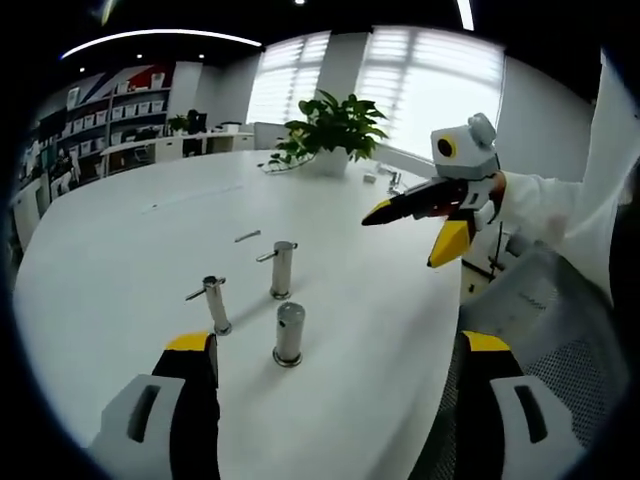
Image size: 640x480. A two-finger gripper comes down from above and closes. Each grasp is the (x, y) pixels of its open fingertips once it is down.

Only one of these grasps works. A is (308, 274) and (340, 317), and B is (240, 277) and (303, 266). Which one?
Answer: B

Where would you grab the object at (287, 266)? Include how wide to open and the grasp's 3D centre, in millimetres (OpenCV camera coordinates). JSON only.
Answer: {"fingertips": [[252, 267], [305, 268]], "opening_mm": 58, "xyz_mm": [-58, 26, 220]}

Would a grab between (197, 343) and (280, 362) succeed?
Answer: No

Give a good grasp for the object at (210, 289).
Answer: [[182, 301], [248, 316]]

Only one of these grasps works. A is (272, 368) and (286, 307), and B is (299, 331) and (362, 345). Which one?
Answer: A

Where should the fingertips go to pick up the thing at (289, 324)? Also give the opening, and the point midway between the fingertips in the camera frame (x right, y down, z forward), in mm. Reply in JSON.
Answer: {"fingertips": [[263, 332], [314, 332]], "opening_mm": 41, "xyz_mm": [-35, 70, 155]}

